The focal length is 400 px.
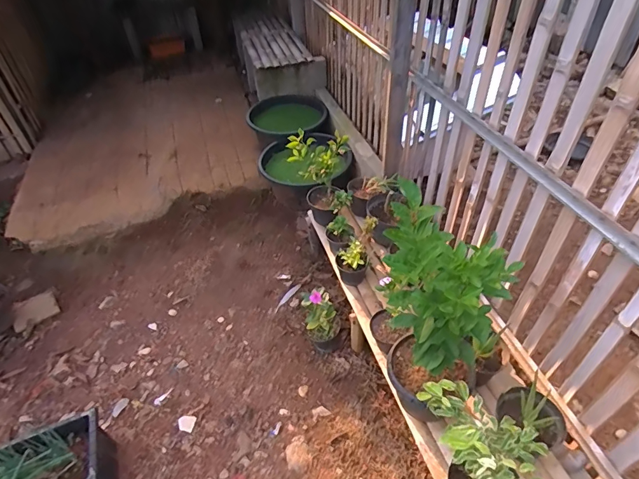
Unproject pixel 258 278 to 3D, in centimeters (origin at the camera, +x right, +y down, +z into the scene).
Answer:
(-31.6, 20.2, 208.4)

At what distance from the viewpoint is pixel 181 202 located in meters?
2.566

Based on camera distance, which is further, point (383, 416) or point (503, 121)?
point (383, 416)

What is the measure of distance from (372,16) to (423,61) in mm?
659

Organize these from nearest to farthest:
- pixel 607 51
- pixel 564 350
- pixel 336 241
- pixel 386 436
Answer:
pixel 607 51 → pixel 564 350 → pixel 386 436 → pixel 336 241

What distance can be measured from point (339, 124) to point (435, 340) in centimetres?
193.0

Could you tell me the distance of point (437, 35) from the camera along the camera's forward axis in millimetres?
1466

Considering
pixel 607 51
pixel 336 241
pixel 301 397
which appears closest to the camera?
pixel 607 51

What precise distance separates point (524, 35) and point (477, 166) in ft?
1.465

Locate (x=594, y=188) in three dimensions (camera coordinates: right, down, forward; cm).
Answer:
(66.0, -12.1, 96.6)

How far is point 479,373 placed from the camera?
4.194 feet

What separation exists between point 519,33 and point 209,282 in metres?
1.686

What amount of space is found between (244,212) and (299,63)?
1114 millimetres

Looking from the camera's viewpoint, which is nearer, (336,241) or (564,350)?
(564,350)

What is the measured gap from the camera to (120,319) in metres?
1.974

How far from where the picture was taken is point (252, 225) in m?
2.380

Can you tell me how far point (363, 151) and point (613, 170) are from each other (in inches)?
61.77

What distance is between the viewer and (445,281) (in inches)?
34.41

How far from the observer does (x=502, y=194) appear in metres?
1.319

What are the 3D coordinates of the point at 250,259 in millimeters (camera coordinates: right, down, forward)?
(-377, 110, 2208)

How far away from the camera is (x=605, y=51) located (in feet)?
2.881

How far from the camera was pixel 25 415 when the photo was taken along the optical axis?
5.279 ft

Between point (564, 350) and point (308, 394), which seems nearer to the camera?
point (564, 350)
